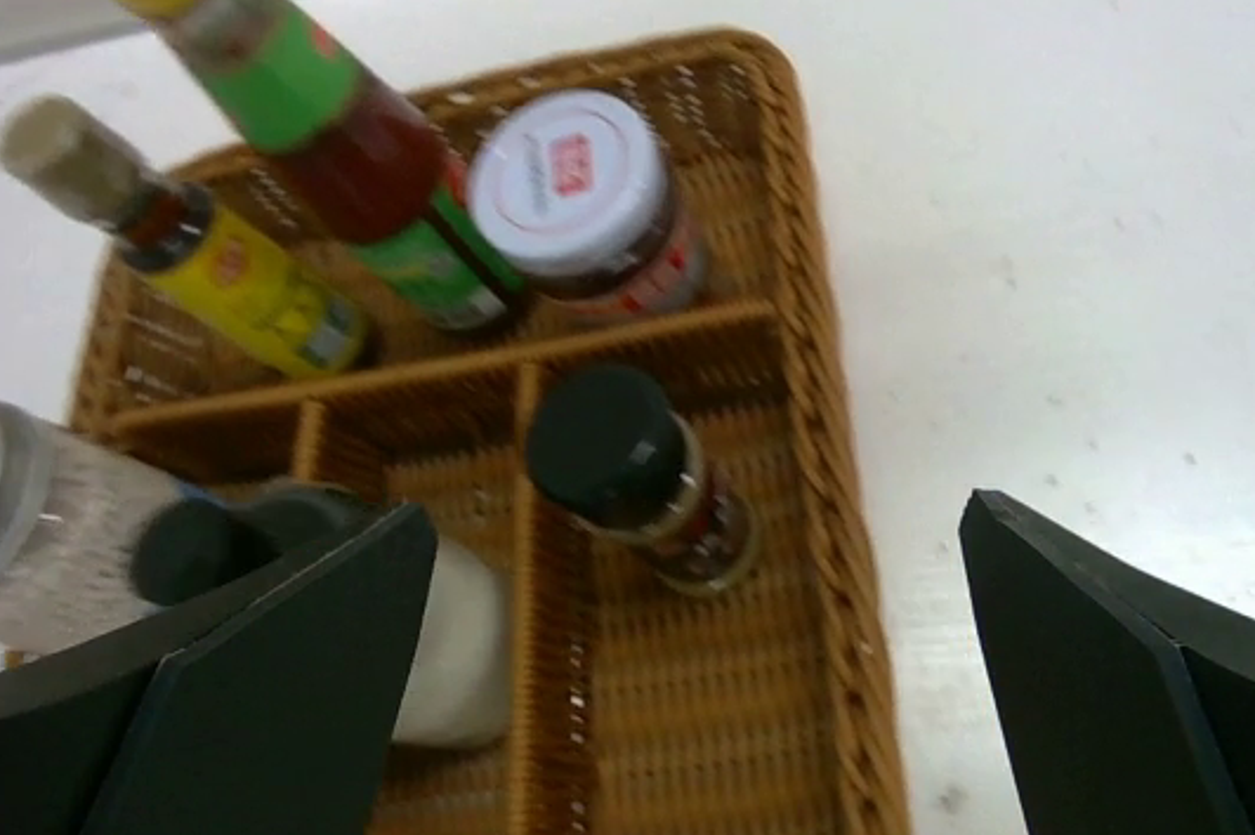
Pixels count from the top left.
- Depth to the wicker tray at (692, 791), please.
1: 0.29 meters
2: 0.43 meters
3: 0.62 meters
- 1
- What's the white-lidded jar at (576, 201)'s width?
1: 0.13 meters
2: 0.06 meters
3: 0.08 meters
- 2
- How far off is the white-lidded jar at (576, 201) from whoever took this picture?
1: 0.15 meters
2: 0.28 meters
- 2
